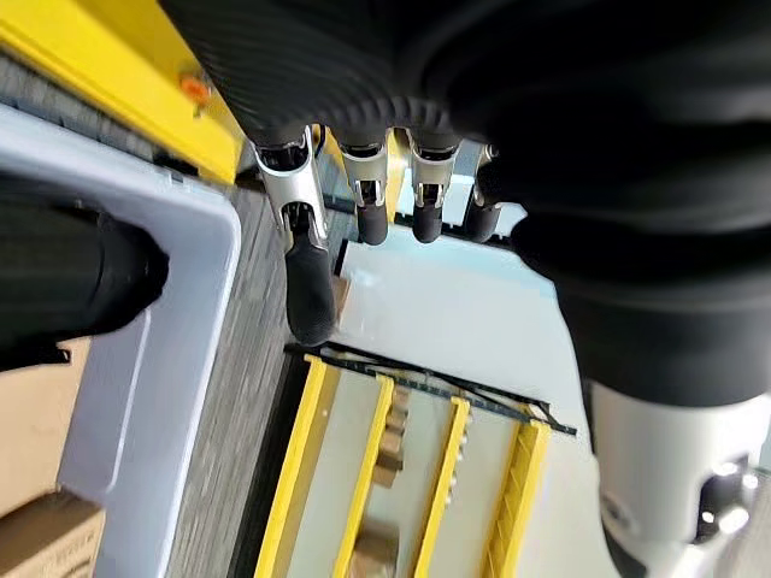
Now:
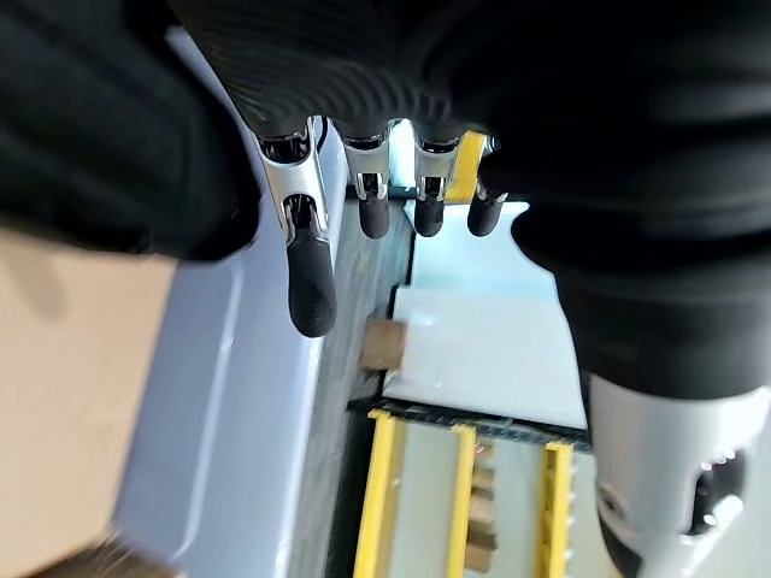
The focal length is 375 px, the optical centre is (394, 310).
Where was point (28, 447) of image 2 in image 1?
out of view
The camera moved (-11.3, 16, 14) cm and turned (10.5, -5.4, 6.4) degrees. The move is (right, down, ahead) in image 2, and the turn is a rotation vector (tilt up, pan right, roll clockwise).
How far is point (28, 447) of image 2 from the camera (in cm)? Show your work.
Same point in image 1: out of view, so can't triangulate
Estimated depth ~ 19.4 cm
